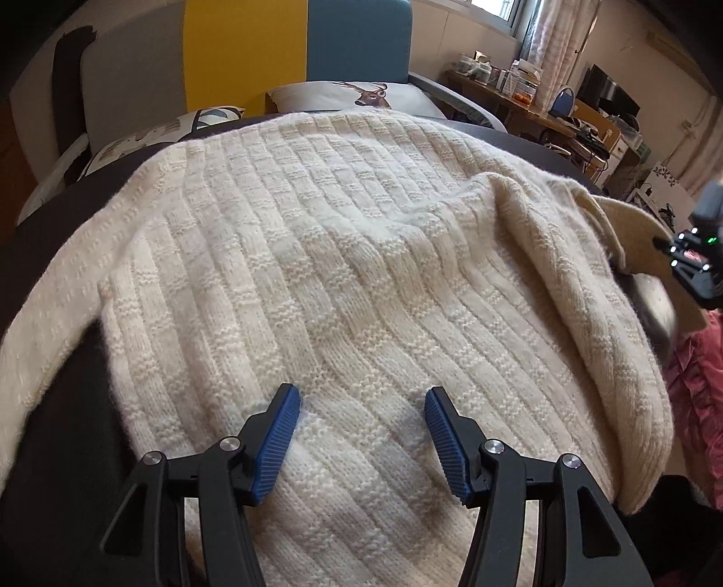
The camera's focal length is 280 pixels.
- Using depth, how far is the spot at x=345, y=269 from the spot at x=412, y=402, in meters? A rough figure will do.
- ~0.07 m
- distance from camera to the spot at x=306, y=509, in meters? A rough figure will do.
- ~0.09 m
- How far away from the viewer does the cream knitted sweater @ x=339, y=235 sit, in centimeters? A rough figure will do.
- ~14 cm
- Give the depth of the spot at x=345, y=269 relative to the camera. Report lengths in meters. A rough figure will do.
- ~0.14 m
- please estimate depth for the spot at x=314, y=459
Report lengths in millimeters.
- ~105 mm
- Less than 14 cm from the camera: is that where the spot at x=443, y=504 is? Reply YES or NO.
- YES
